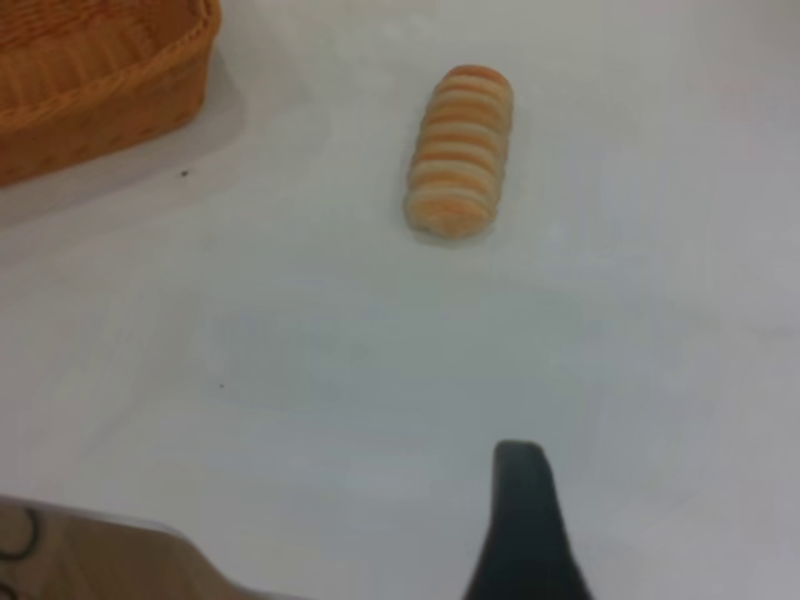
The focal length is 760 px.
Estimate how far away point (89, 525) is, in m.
0.43
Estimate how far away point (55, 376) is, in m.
0.47
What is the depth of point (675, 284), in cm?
50.5
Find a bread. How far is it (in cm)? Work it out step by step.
Position in the image: (459, 150)
Opposite edges: (417, 143), (507, 160)
Size in the image = √((507 - 417)² + (160 - 143)²) = 92 px
True size ≈ 6.2 cm
Depth = focal length × true size / size in the image = 760 × 6.2 / 92 = 51.2 cm
